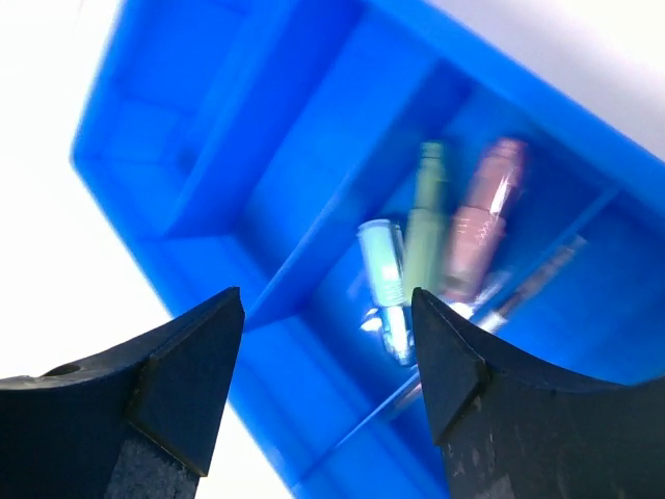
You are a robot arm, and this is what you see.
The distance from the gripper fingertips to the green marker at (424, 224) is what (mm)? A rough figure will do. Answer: about 83 mm
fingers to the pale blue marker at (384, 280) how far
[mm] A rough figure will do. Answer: about 78 mm
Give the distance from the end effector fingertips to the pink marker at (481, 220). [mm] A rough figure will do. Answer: about 93 mm
